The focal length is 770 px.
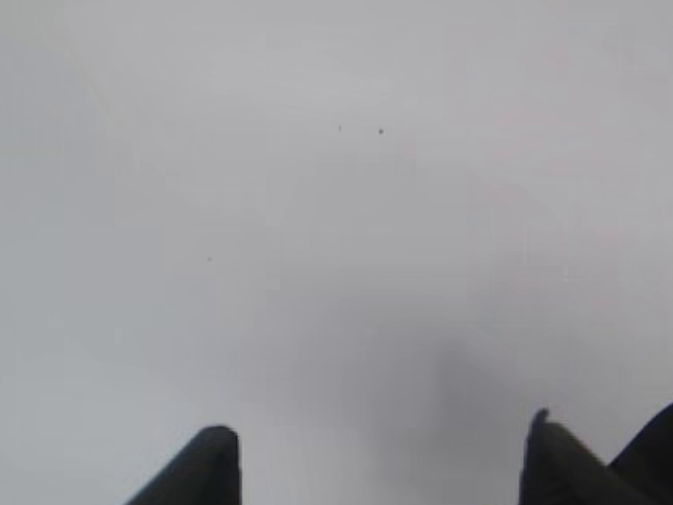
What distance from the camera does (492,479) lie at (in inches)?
11.79

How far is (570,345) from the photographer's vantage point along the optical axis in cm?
29.2

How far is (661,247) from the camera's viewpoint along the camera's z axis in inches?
11.28

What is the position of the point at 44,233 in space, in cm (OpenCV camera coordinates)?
(-10.9, -0.7, 29.7)

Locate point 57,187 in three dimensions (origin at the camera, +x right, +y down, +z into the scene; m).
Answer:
(-0.103, -0.024, 0.294)

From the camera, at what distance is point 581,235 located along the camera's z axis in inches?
11.30

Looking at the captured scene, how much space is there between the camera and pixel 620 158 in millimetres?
283

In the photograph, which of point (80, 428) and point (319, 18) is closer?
point (319, 18)

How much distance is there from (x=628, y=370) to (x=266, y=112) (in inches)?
6.62

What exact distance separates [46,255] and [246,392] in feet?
0.299

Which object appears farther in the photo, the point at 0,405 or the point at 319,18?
the point at 0,405

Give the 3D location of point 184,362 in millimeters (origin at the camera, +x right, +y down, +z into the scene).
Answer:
(-58, 43, 300)

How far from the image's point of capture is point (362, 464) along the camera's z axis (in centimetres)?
30.2

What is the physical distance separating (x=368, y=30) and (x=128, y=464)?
190 mm

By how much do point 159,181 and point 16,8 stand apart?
7.8 centimetres

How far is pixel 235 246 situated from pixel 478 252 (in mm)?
92

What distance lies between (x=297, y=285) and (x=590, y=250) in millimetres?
111

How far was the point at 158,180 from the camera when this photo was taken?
29.2 centimetres

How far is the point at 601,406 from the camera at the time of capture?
0.967 ft

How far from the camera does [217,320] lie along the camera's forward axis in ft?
0.976
